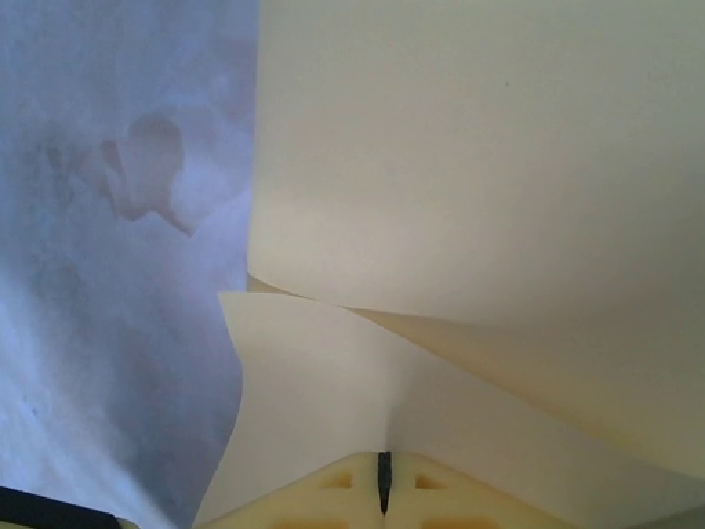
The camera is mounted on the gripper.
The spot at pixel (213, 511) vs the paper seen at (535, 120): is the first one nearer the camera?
no
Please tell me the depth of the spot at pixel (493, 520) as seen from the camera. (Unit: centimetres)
6.8 cm
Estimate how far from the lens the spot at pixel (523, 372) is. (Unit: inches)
3.0 in
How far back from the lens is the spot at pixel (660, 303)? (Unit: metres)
0.063 m
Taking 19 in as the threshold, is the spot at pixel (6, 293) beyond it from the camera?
no
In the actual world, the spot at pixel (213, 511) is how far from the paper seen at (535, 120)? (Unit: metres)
0.121 m
